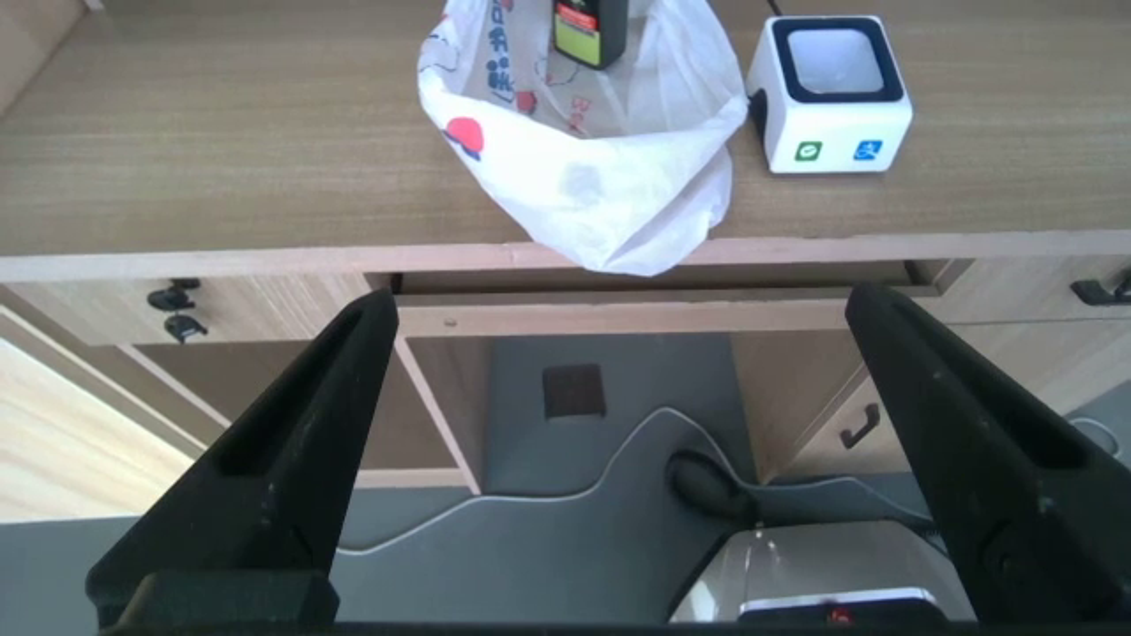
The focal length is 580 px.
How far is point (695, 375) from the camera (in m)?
1.148
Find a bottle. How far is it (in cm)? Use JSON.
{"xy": [591, 43], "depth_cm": 50.0}
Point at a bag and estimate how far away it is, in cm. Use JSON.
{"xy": [591, 147], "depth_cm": 34.5}
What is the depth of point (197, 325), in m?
0.481
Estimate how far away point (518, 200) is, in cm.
36.5
